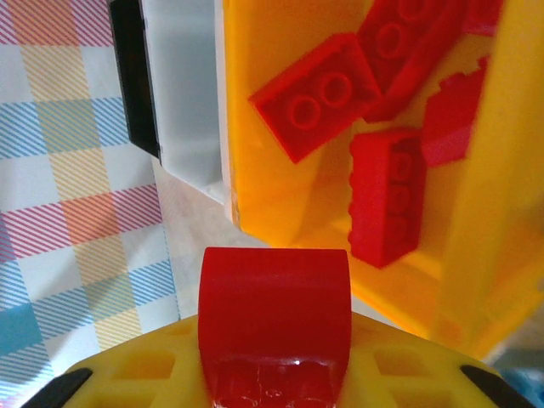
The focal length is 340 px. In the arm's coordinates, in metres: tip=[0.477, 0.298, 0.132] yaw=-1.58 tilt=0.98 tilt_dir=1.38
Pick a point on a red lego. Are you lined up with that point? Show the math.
Red lego: pixel (389, 169)
Going straight down, the gripper lands at: (366, 287)
Offset right in the image ≈ -0.027 m (measured parallel to the ground, though from here the point appears right of the landing spot)
Offset up in the image ≈ 0.031 m
Image right, in the arm's axes = (cos(yaw), sin(yaw)) = (cos(-1.58), sin(-1.58)) = (-0.009, -1.000)
Image up, in the arm's axes = (-sin(yaw), cos(yaw)) = (1.000, -0.009)
Move = offset right × image right + offset up × image up = -0.027 × (-0.009, -1.000) + 0.031 × (1.000, -0.009) = (0.031, 0.027) m
Target = tip + move = (0.477, 0.298) + (0.031, 0.027) = (0.508, 0.325) m
Distance to move = √(0.031² + 0.027²) = 0.041 m
Lined up (within 0.02 m)? 0.041 ≥ 0.02, so no
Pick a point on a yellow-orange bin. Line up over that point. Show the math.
Yellow-orange bin: pixel (471, 284)
Going straight down, the gripper lands at: (366, 287)
Offset right in the image ≈ 0.032 m
Offset up in the image ≈ 0.017 m
Image right, in the arm's axes = (cos(yaw), sin(yaw)) = (cos(-1.58), sin(-1.58)) = (-0.009, -1.000)
Image up, in the arm's axes = (-sin(yaw), cos(yaw)) = (1.000, -0.009)
Move = offset right × image right + offset up × image up = 0.032 × (-0.009, -1.000) + 0.017 × (1.000, -0.009) = (0.017, -0.032) m
Target = tip + move = (0.477, 0.298) + (0.017, -0.032) = (0.494, 0.266) m
Distance to move = √(0.017² + (-0.032)²) = 0.036 m
Lined up to begin with (within 0.02 m)? 0.036 ≥ 0.02, so no
